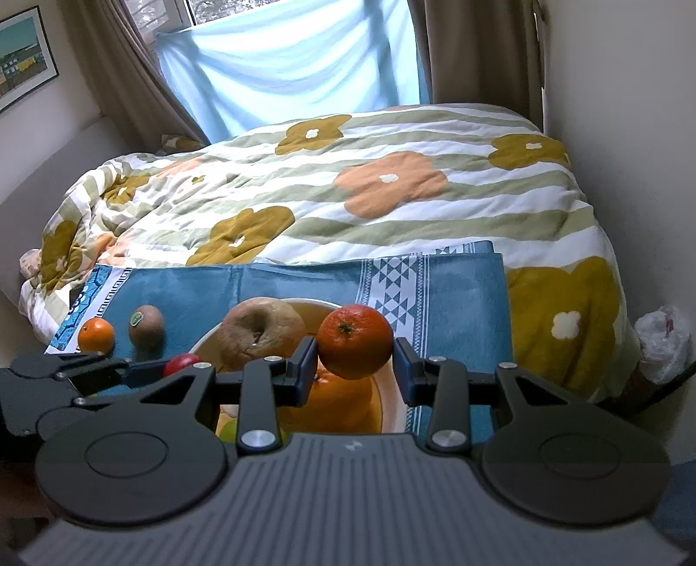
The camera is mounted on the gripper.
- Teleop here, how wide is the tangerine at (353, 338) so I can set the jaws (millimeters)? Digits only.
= 33
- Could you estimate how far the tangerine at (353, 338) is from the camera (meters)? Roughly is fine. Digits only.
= 0.13
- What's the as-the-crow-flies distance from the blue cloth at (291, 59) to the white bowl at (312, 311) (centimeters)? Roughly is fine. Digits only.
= 146
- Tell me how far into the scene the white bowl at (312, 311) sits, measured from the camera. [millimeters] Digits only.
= 278
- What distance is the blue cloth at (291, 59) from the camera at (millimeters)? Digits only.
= 1294
